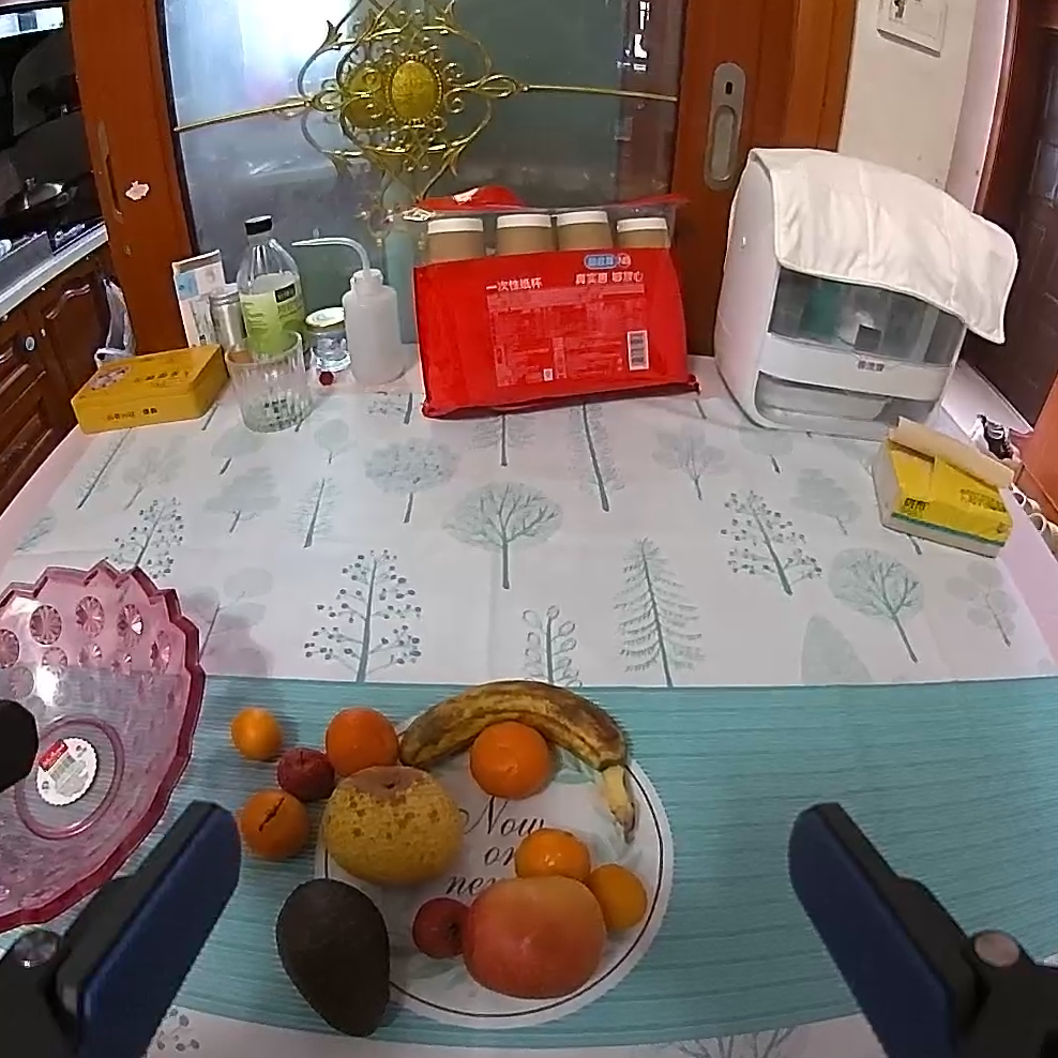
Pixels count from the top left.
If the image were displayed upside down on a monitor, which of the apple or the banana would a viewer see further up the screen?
the apple
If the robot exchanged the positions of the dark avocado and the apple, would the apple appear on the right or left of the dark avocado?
left
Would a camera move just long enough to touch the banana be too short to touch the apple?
no
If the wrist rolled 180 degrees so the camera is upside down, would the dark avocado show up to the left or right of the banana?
right
